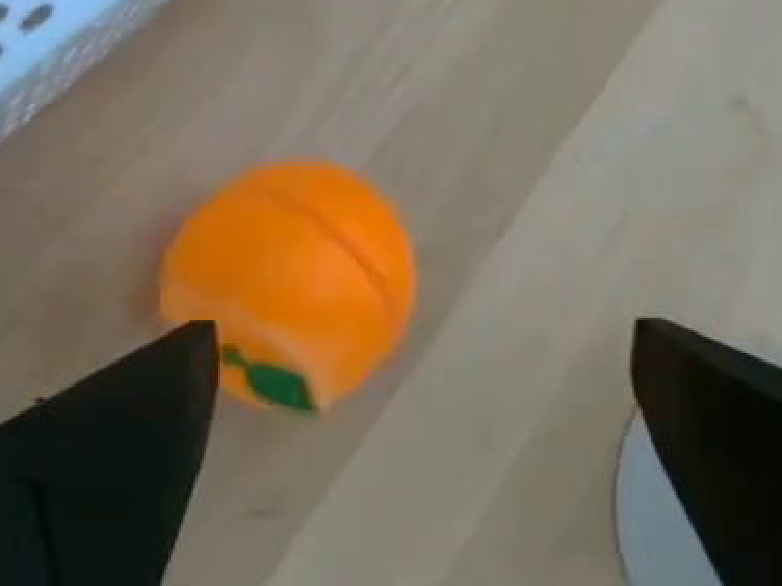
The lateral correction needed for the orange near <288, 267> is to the left.
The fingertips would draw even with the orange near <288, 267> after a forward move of 2.5 cm.
